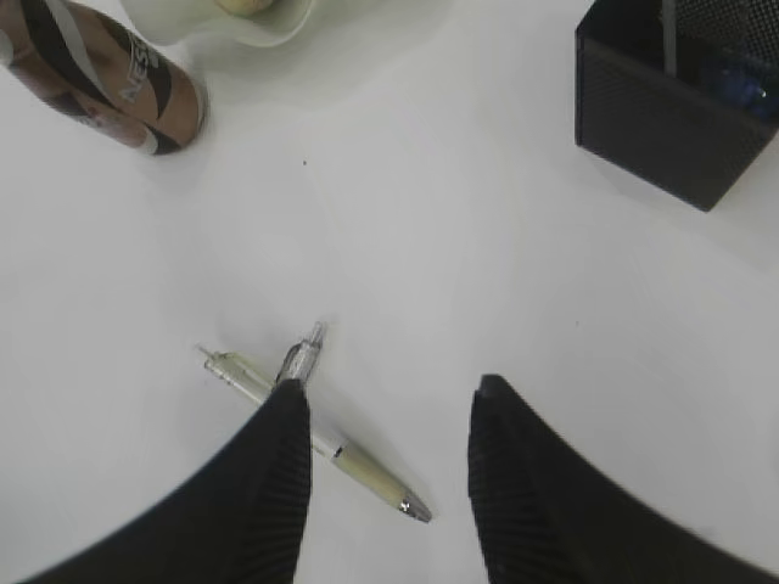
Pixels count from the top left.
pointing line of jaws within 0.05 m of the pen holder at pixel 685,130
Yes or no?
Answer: no
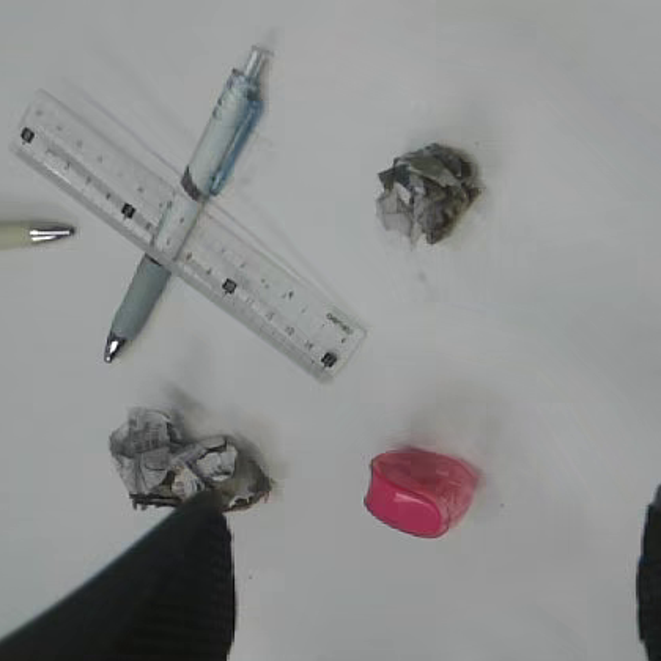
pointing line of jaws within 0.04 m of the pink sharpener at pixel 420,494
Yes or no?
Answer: no
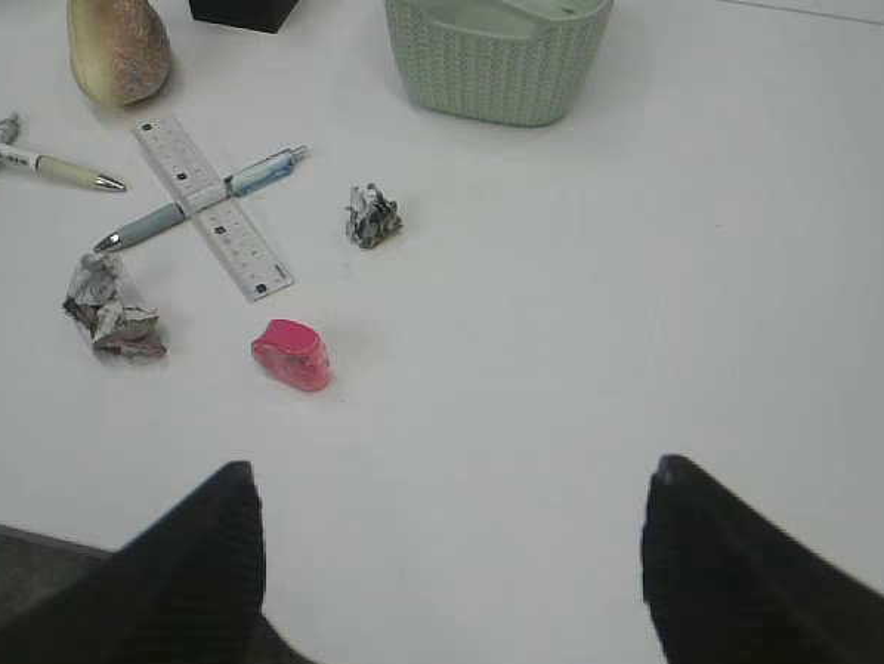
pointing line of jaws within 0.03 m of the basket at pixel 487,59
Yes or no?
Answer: no
